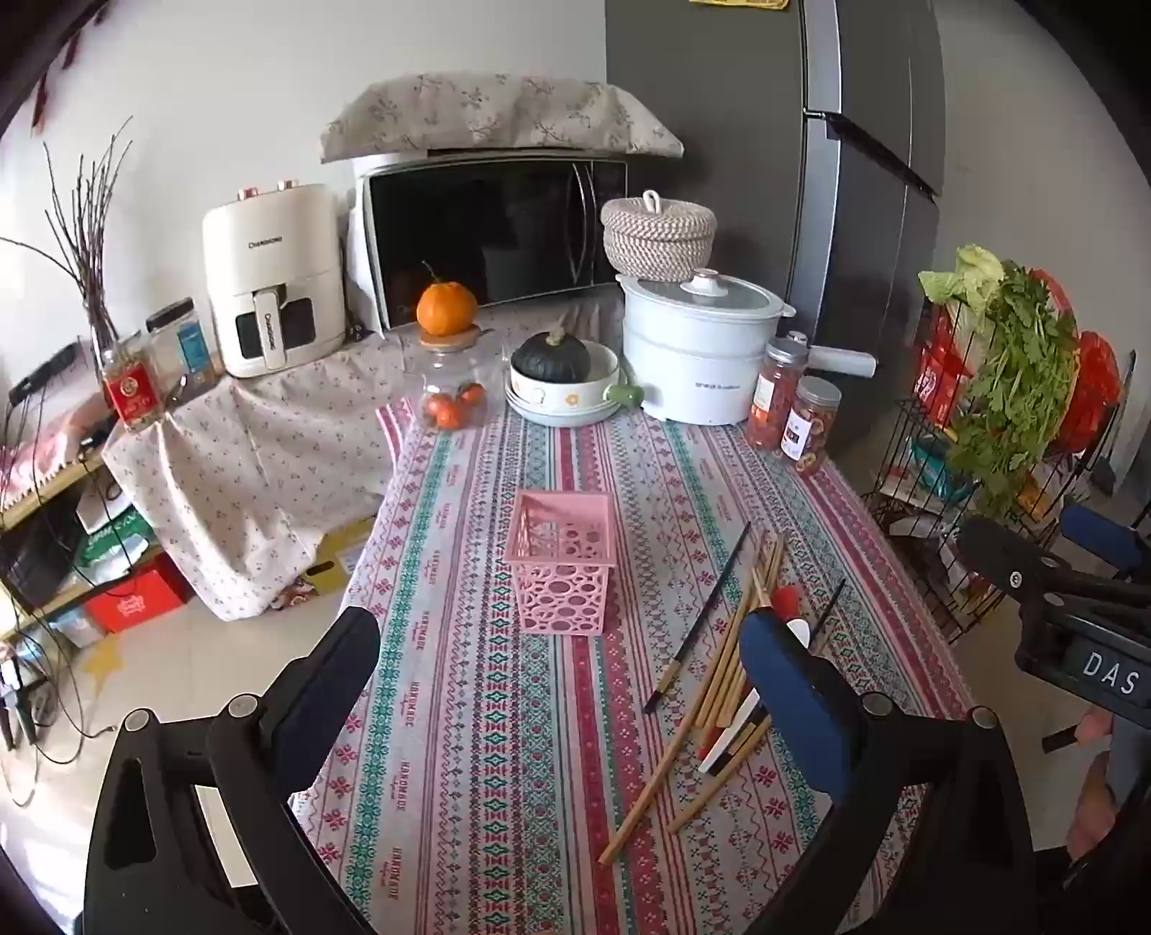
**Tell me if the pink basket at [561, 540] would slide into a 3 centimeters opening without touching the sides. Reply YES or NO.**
NO

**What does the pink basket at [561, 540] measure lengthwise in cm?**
11.8 centimeters

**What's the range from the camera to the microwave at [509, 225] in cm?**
61.5 centimeters

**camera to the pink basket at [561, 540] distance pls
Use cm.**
38.3 centimeters

